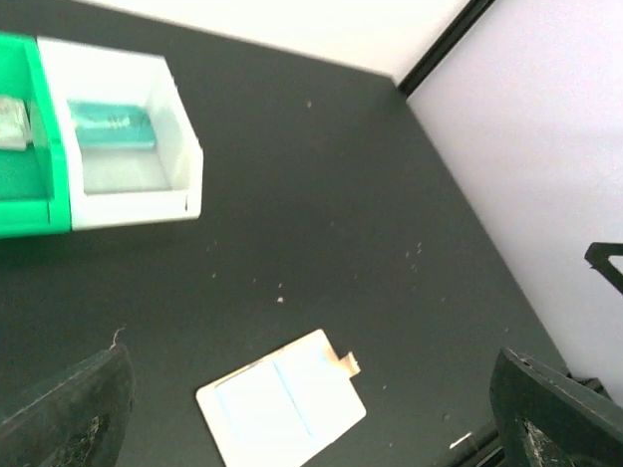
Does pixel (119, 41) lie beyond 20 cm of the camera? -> Yes
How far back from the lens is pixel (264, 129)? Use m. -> About 0.581 m
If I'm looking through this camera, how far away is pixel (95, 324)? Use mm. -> About 334 mm
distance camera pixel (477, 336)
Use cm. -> About 58.0 cm
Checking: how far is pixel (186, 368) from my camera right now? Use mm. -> About 353 mm
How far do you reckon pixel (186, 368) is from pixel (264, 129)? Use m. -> About 0.361 m
